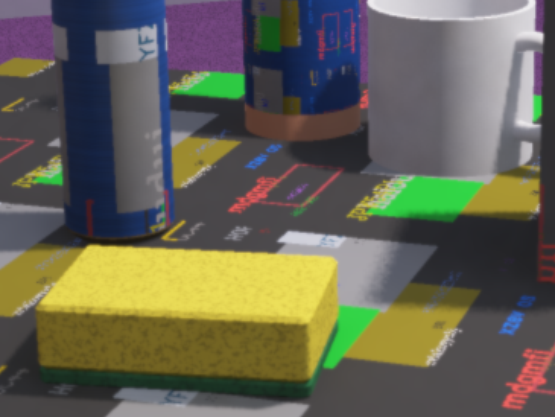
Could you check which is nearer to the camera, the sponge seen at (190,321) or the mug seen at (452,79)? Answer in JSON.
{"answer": "sponge"}
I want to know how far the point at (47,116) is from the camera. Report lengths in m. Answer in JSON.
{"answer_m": 1.091}
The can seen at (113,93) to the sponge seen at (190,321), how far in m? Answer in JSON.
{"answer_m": 0.179}
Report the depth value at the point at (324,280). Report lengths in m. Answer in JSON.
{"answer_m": 0.732}
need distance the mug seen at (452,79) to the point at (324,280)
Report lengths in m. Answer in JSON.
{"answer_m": 0.244}
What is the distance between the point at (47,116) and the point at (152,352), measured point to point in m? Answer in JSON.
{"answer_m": 0.407}
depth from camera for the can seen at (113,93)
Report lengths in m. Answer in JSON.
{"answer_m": 0.847}
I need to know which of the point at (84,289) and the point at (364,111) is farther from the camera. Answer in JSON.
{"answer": "point at (364,111)"}
